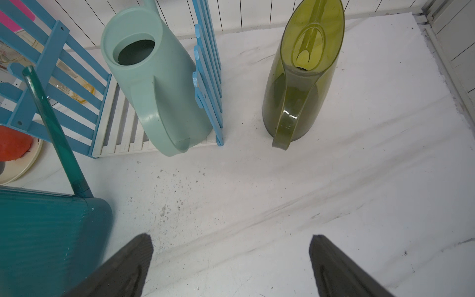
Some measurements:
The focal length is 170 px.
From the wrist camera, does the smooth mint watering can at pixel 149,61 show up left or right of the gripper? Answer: Left, as far as I can tell.
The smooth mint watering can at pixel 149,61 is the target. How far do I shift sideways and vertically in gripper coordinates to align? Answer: The gripper should go 9.7 cm left and 8.6 cm up.
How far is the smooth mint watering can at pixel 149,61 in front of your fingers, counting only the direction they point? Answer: That'd be 14.8 cm.
